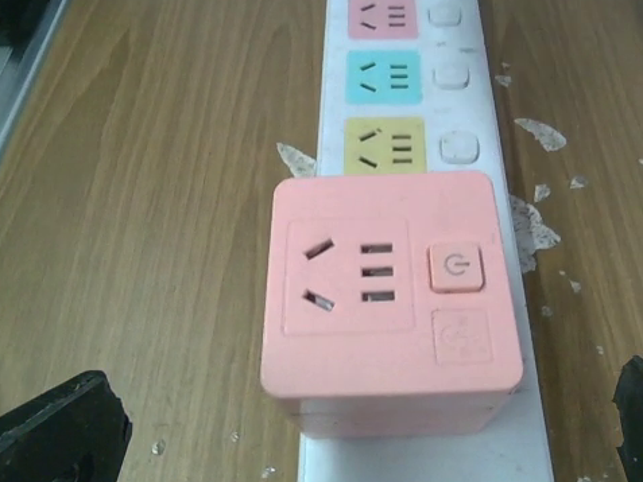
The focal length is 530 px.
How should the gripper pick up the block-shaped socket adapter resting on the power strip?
Grip it firmly by its two opposite sides and lift it straight up, keeping clear of the socket holes.
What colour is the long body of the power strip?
White
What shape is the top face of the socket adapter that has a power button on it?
A square with rounded corners
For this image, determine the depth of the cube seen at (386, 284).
Looks like 127 mm.
